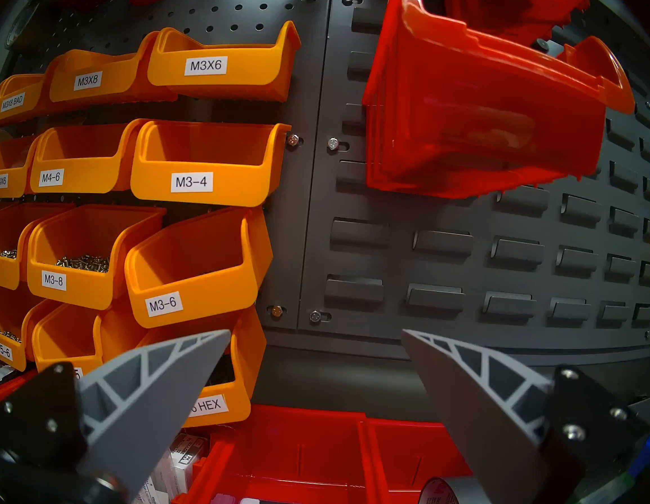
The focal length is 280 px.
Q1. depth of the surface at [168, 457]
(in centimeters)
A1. 16.7 centimeters

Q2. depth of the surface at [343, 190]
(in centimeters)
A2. 23.9 centimeters

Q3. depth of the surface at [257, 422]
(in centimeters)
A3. 21.1 centimeters

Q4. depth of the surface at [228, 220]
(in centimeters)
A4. 21.7 centimeters

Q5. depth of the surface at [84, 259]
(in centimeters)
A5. 20.6 centimeters

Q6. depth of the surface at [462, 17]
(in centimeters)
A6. 19.7 centimeters

